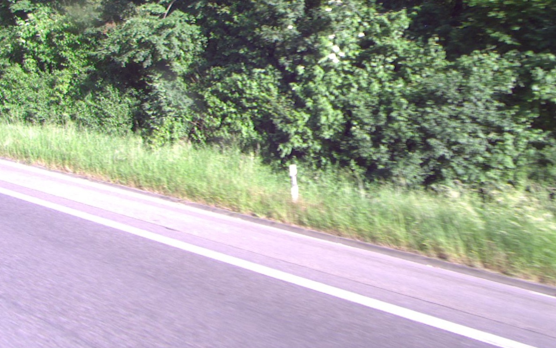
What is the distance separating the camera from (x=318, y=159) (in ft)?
43.2

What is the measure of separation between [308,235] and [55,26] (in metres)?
15.2

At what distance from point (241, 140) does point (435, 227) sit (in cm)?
733

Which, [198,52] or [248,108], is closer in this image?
[248,108]

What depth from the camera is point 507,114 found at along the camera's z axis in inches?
406

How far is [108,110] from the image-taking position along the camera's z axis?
1721 centimetres

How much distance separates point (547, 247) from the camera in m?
7.26

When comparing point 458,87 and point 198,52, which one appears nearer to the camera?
point 458,87

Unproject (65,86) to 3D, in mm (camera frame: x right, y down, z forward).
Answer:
(-8845, -3508, 19116)

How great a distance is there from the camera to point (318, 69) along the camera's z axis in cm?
1254

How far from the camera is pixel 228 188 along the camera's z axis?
398 inches

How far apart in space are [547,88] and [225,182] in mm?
7259

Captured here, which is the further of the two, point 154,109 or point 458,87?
point 154,109

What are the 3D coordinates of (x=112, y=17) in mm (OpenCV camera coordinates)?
(-6384, -5806, 17606)

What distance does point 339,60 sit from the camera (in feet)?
40.7

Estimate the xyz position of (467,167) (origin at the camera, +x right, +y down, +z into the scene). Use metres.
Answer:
(4.38, -0.14, 10.66)

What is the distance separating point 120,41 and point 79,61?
383 cm

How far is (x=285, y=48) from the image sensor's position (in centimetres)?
1330

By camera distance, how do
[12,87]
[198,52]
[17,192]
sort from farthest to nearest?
[12,87], [198,52], [17,192]

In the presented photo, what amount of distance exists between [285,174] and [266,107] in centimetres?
213

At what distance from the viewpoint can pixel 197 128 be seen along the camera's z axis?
1703 cm

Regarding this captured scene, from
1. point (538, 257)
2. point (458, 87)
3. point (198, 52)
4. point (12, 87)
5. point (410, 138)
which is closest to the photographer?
point (538, 257)

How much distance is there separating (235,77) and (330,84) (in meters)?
2.94
